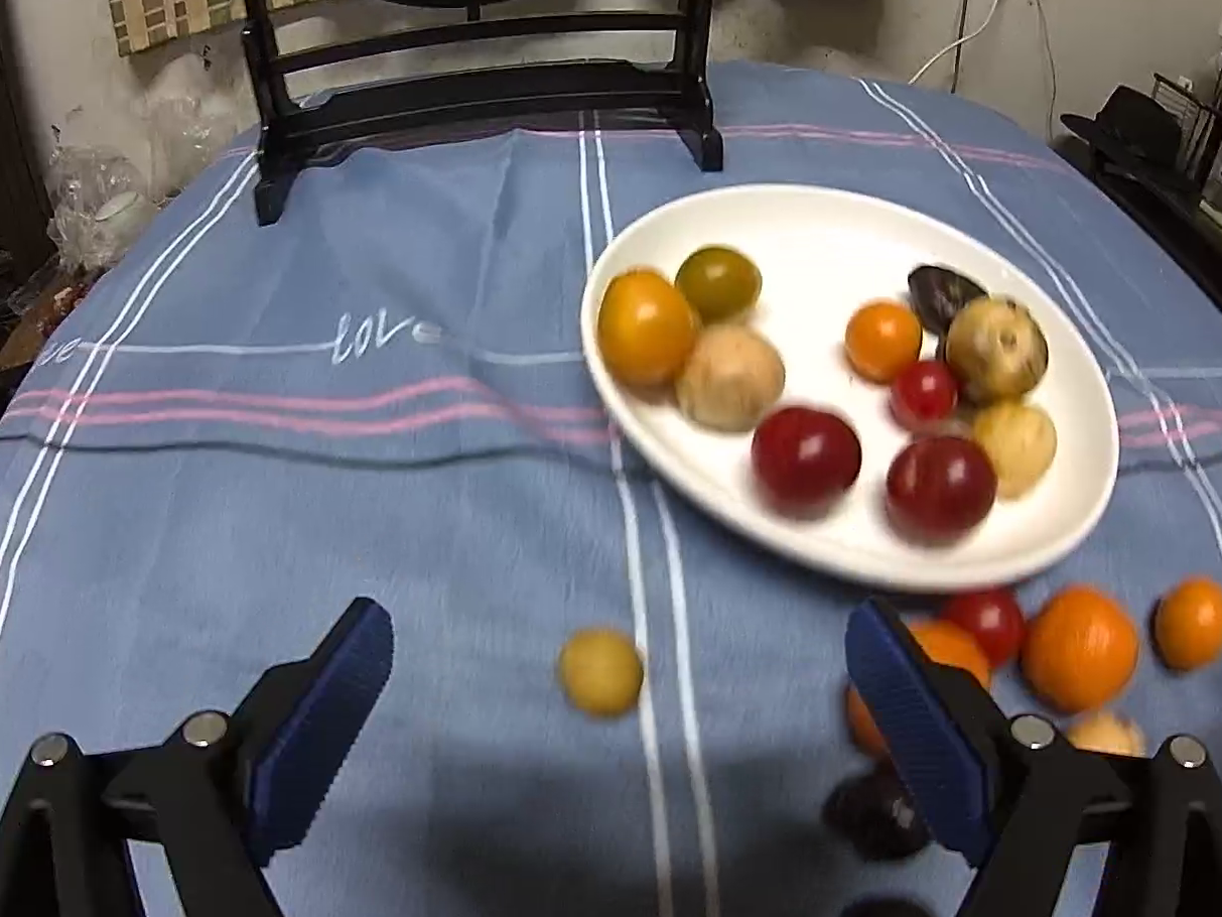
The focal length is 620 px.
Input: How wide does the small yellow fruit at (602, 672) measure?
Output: Roughly 25 mm
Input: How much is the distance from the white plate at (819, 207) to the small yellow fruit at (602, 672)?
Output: Roughly 287 mm
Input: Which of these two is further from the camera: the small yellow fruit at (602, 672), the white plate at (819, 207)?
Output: The white plate
